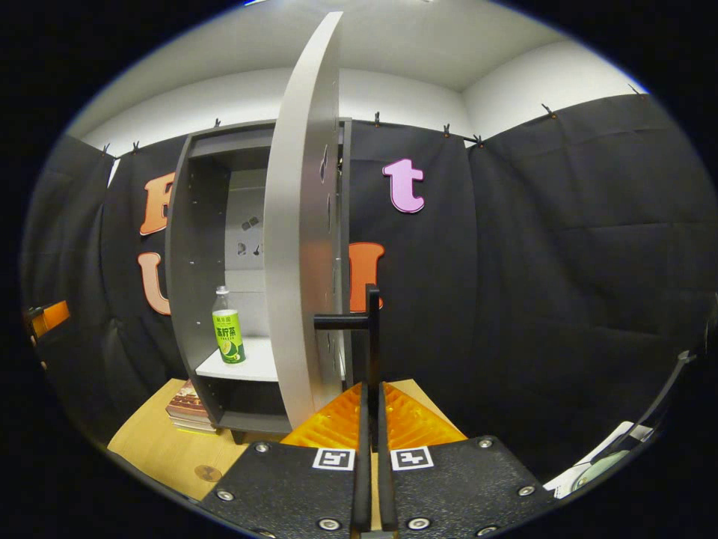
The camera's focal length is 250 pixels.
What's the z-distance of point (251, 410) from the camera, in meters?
0.154 meters

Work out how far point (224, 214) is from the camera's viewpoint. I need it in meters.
0.196 meters

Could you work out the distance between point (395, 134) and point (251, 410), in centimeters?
41.3 centimeters

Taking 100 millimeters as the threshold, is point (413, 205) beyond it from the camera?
Yes

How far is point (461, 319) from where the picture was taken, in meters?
0.314 meters

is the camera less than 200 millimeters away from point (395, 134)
No

